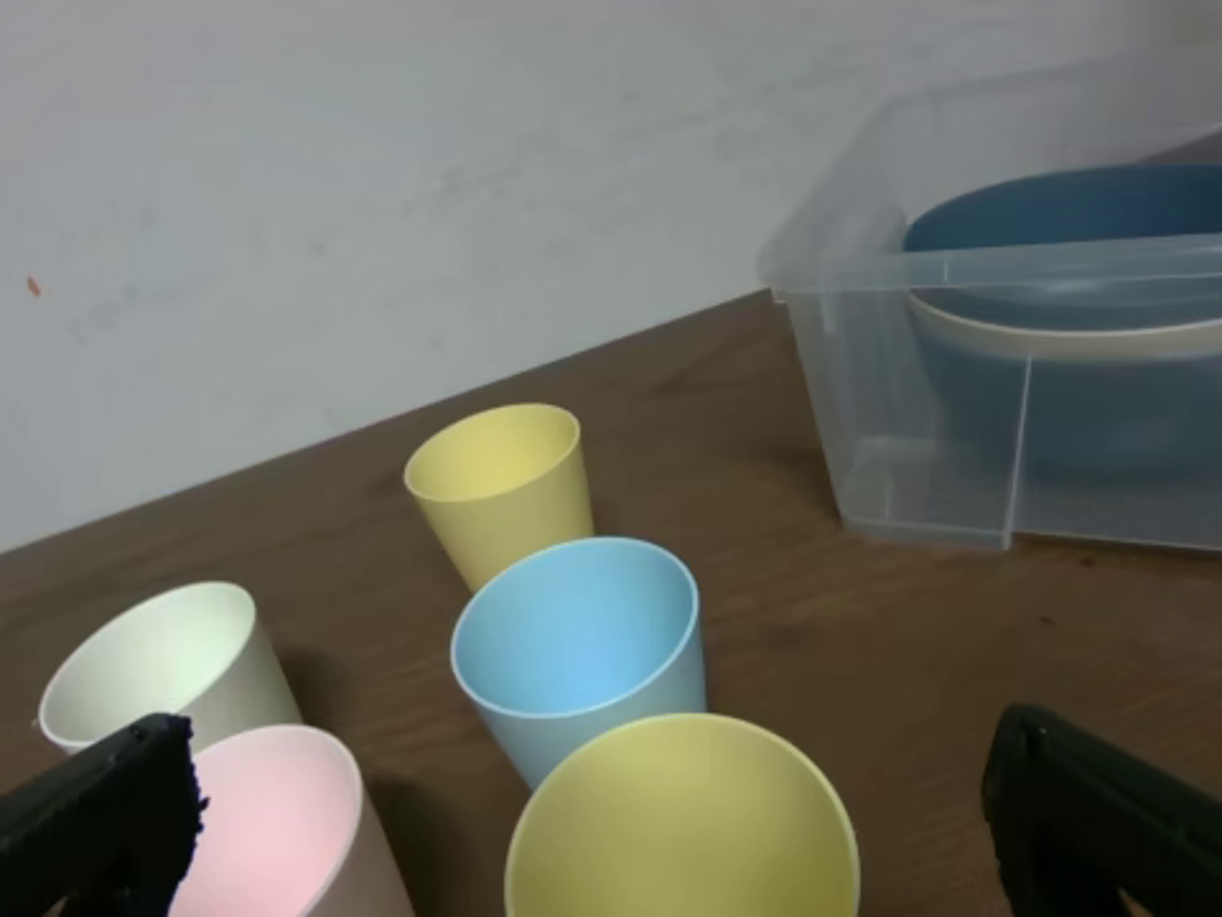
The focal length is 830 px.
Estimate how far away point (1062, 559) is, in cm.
34.4
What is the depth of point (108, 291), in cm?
57.9
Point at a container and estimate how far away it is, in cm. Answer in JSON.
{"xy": [1174, 431], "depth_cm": 29.4}
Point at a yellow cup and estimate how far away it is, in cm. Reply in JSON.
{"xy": [683, 824], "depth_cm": 22.4}
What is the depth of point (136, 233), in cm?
56.7
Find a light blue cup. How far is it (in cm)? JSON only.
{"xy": [576, 653], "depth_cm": 31.0}
